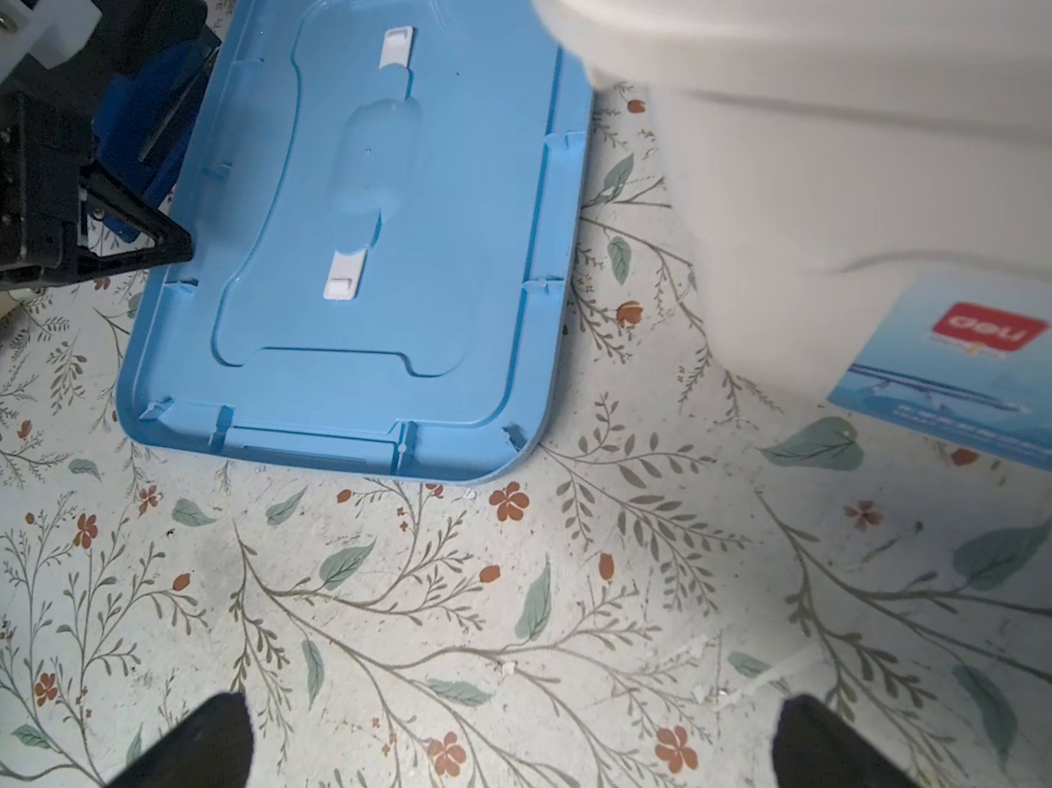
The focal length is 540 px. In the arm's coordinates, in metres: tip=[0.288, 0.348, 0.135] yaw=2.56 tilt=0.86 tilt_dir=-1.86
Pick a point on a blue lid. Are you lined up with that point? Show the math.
Blue lid: at (421, 166)
Spot straight below the gripper: (610, 671)
Error right in the picture ≈ -0.084 m
Error up in the picture ≈ 0.235 m
Picture right, in the arm's axes = (cos(yaw), sin(yaw)) = (cos(2.56), sin(2.56)) = (-0.836, 0.549)
Picture up, in the arm's axes = (-sin(yaw), cos(yaw)) = (-0.549, -0.836)
Move = error right × picture right + error up × picture up = -0.084 × (-0.836, 0.549) + 0.235 × (-0.549, -0.836) = (-0.059, -0.243) m
Goal = tip + move = (0.288, 0.348) + (-0.059, -0.243) = (0.229, 0.105) m
Distance to move = √((-0.059)² + (-0.243)²) = 0.250 m
Lined up (within 0.02 m)? 0.250 ≥ 0.02, so no
